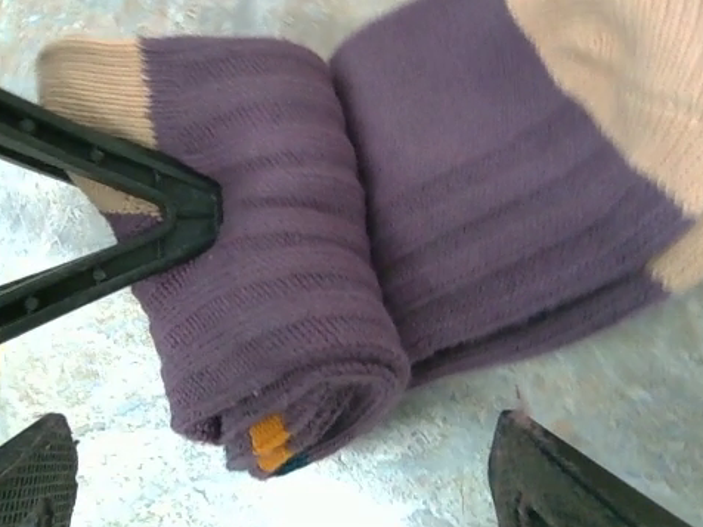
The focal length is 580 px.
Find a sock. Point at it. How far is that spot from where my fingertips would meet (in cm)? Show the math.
Where the fingertips would meet: at (282, 445), depth ≈ 9.5 cm
Sock: at (282, 357), depth ≈ 11.2 cm
Forward = object depth - fingertip depth = 11.2 - 9.5 = 1.7 cm
Right of the fingertips ≈ 0.0 cm
Down from the fingertips ≈ -1.1 cm
Total distance = √(forward² + right² + down²) = √(1.7² + 0.0² + (-1.1)²) = 2.0 cm
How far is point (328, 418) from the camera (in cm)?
11.8
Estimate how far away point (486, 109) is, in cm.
12.4
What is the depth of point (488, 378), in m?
0.126
